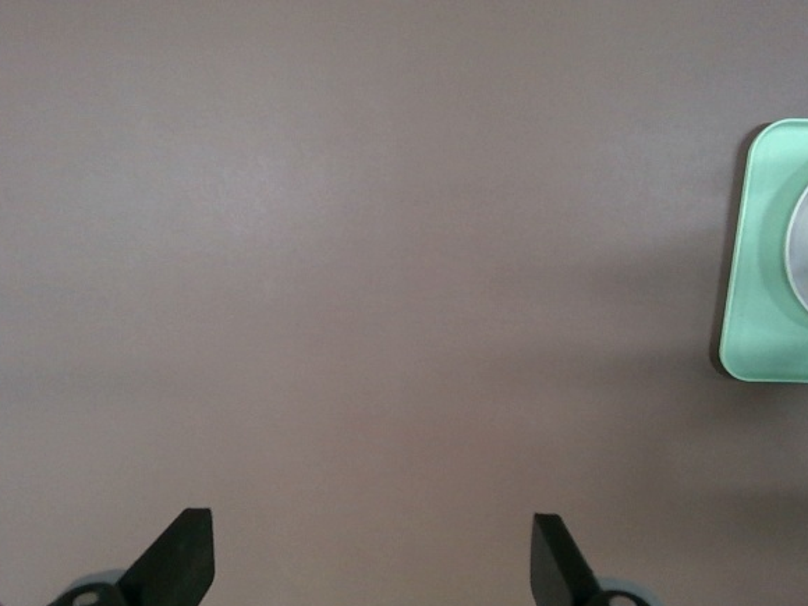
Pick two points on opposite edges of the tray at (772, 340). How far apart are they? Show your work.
Real size ≈ 26.7 cm
Opposite edges: (783, 120), (783, 381)
Size in pixels = 381 - 120 = 261 px
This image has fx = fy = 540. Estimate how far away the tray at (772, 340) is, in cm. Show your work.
Distance = focal length * real size / size in pixels = 540 * 26.7 / 261 = 55.2 cm
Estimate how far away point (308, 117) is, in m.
0.545
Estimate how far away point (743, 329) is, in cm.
56.6
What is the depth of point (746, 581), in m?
0.624
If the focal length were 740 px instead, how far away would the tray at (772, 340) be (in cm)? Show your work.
Distance = focal length * real size / size in pixels = 740 * 26.7 / 261 = 75.7 cm
